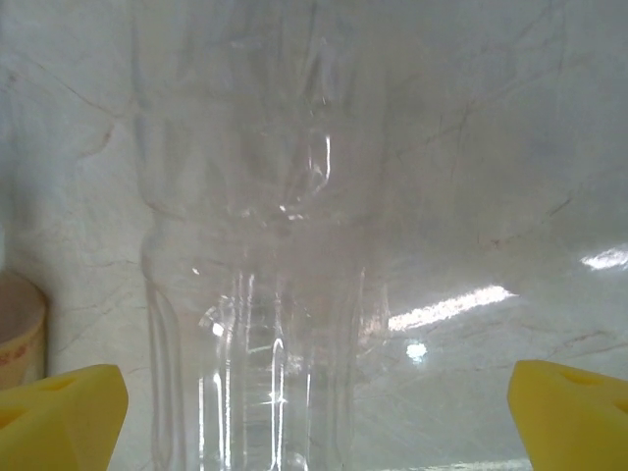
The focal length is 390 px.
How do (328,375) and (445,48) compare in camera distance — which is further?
(328,375)

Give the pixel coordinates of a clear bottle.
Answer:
[255,324]

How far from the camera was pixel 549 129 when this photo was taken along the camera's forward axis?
0.360 ft

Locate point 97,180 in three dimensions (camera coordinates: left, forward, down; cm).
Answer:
(9.4, 17.1, -2.5)

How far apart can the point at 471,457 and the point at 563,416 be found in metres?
0.094

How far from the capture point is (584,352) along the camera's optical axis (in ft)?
0.411

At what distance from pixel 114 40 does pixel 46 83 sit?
43mm

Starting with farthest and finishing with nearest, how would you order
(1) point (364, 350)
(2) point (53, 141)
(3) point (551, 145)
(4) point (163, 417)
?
(4) point (163, 417) > (2) point (53, 141) > (1) point (364, 350) > (3) point (551, 145)

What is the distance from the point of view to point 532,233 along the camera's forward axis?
4.71 inches

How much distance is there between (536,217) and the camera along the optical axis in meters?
0.118

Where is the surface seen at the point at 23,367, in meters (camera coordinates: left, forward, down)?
(0.142, 0.189, 0.065)

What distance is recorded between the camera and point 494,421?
0.143 metres

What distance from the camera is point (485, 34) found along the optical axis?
0.354 ft

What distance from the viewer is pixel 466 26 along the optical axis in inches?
4.28

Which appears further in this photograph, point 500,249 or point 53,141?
point 53,141

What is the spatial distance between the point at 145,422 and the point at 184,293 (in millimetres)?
93

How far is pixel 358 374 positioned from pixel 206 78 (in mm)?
129

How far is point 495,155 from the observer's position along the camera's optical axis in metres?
0.116
